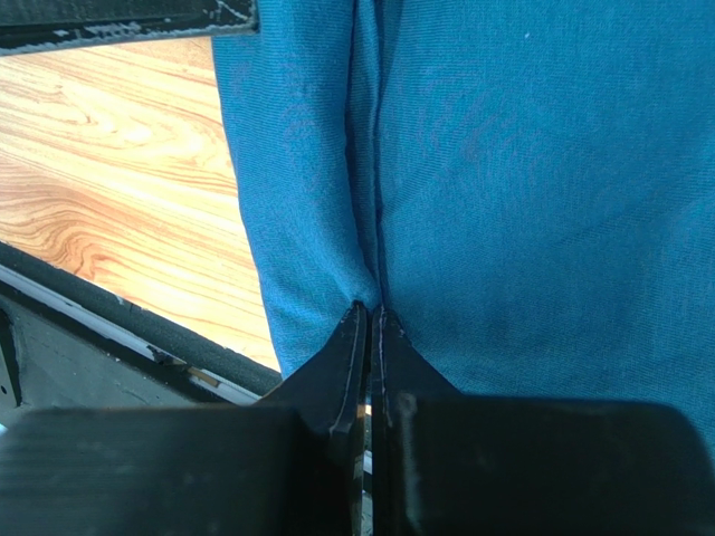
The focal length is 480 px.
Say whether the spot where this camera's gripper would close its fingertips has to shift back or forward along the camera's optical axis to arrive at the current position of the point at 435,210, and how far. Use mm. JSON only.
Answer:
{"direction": "back", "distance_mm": 21}

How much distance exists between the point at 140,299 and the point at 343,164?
0.135 m

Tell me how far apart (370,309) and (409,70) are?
0.219 feet

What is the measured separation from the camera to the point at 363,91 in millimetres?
124

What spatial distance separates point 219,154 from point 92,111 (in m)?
0.065

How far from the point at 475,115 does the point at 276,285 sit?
3.16 inches

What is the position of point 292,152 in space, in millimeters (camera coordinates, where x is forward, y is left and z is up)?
(132, 18, 32)

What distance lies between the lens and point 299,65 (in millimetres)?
118

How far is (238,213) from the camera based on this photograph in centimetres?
17.0

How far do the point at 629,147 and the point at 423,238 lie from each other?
0.054 meters

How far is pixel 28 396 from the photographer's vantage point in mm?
304

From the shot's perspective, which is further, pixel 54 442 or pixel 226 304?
pixel 226 304

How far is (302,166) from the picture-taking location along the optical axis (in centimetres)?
13.1

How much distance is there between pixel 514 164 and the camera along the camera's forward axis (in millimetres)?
114

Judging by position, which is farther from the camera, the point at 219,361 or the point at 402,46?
the point at 219,361

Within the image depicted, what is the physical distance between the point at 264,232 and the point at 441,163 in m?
0.061

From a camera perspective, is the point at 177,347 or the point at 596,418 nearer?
the point at 596,418

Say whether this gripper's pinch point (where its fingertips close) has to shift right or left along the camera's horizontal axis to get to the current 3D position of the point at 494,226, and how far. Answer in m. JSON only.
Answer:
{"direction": "right", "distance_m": 0.032}

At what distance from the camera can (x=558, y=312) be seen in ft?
0.401

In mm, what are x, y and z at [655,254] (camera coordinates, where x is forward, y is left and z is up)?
(105, -66, 3)

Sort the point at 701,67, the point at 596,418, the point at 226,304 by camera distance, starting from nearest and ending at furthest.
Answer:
the point at 596,418 < the point at 701,67 < the point at 226,304

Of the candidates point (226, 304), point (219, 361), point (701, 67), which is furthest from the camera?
point (219, 361)

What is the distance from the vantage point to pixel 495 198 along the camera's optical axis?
11.9 cm

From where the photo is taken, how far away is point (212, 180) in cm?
17.1

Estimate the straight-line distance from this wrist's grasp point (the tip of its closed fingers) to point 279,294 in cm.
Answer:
3.0

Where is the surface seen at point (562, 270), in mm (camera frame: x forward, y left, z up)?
(118, -51, -1)

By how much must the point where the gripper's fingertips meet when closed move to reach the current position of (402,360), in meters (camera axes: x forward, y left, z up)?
(-0.049, -0.007, -0.003)
